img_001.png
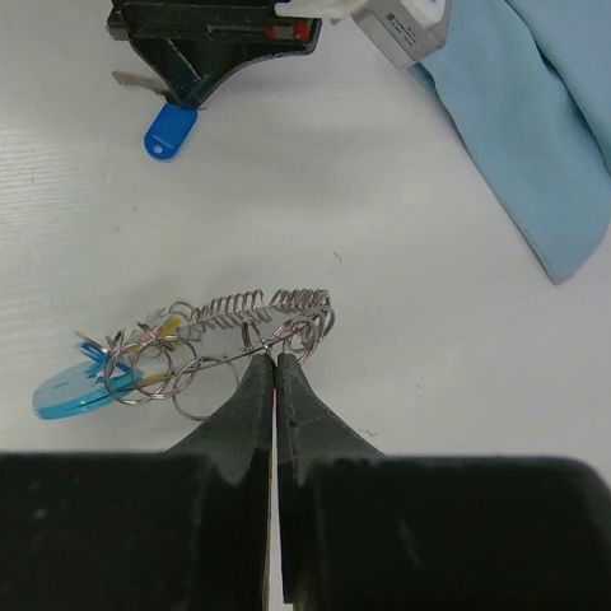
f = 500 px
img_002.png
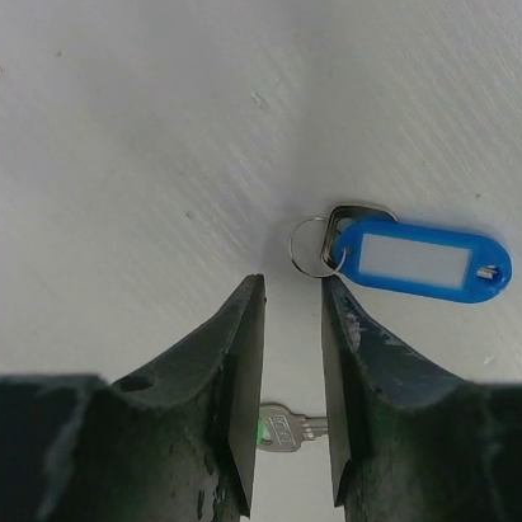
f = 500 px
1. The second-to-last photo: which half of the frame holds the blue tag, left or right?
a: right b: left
b
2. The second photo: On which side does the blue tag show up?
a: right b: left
a
